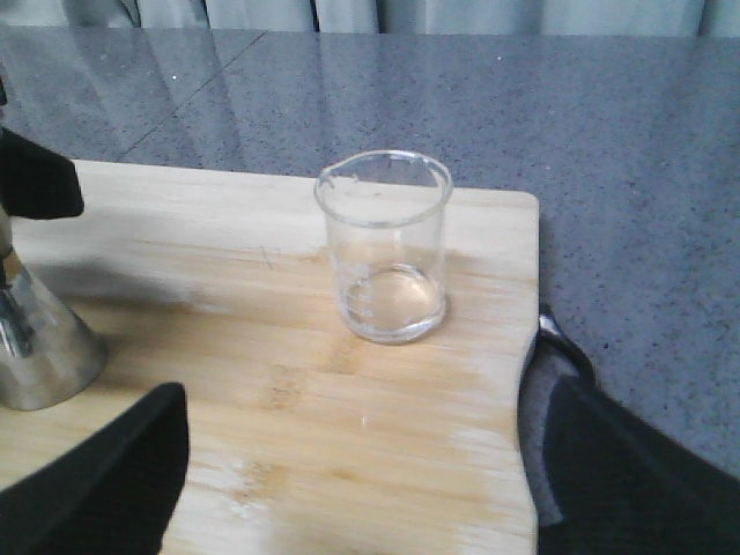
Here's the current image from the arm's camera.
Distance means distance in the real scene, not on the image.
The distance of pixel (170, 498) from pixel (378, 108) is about 0.370 metres.
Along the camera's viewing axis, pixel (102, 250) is 0.279 metres out.
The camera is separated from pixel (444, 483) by 0.174 metres.
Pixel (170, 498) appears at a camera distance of 0.106 metres.
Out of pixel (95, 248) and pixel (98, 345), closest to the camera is pixel (98, 345).
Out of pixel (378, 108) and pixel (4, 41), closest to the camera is pixel (378, 108).
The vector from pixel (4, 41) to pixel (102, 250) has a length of 0.511 metres.
